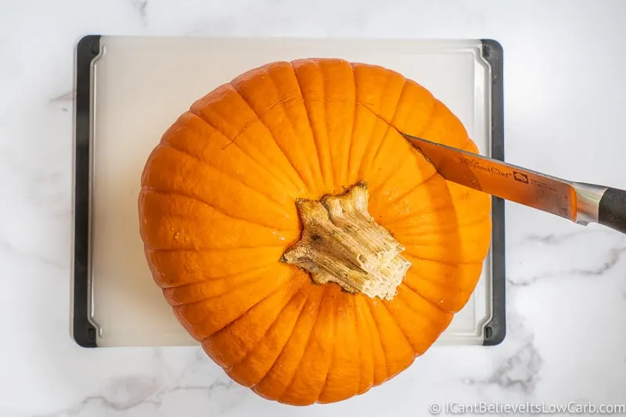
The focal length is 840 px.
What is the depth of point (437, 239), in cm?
61.7
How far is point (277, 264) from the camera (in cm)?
60.0
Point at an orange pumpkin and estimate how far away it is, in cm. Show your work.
Pixel: (311, 228)
Edges: (229, 84), (395, 375)
Apparent size = sqrt((395 - 229)^2 + (375 - 84)^2) = 335 px
Real size: about 24.4 cm
Depth = focal length * real size / apparent size = 840 * 24.4 / 335 = 61.2 cm
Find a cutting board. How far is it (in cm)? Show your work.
Pixel: (167, 91)
Edges: (77, 188), (499, 110)
Apparent size = sqrt((499 - 77)^2 + (188 - 110)^2) = 429 px
Real size: about 40.5 cm
Depth = focal length * real size / apparent size = 840 * 40.5 / 429 = 79.3 cm
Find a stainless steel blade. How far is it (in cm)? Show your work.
Pixel: (513, 182)
Edges: (401, 132), (596, 209)
Apparent size = sqrt((596 - 401)^2 + (209 - 132)^2) = 210 px
Real size: about 15.3 cm
Depth = focal length * real size / apparent size = 840 * 15.3 / 210 = 61.2 cm
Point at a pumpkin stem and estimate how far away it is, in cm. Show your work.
Pixel: (348, 246)
Edges: (296, 205), (398, 285)
Apparent size = sqrt((398 - 296)^2 + (285 - 205)^2) = 130 px
Real size: about 8.9 cm
Depth = focal length * real size / apparent size = 840 * 8.9 / 130 = 57.5 cm
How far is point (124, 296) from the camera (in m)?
0.79
